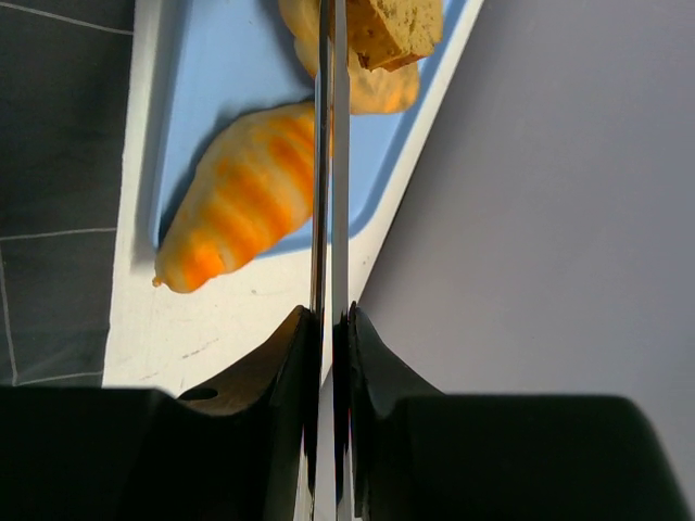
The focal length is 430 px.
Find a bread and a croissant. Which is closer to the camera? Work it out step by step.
Bread: pixel (392, 33), depth ≈ 19.0 cm
Croissant: pixel (250, 195), depth ≈ 23.2 cm
Comparison: 19.0 < 23.2
Answer: bread
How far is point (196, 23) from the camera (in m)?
0.20
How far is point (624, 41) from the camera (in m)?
0.33
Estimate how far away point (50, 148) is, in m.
0.19
